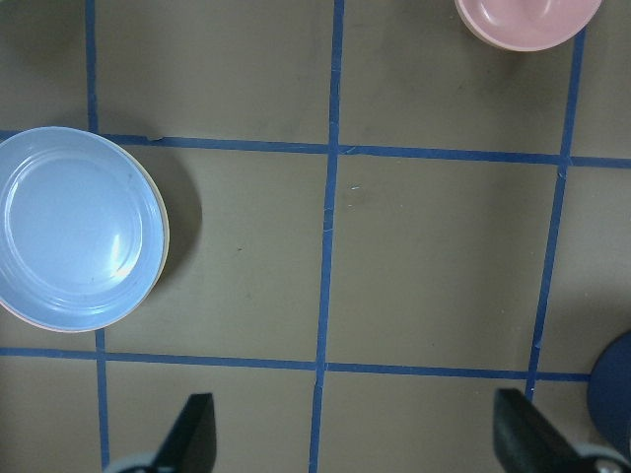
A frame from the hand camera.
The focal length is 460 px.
| end effector to the pale pink plate at (518, 25) axial | 305 millimetres |
| distance, fingertips to the light blue plate at (84, 236) | 414 millimetres |
| the pale pink plate at (518, 25) lateral displacement | 179 millimetres to the right |
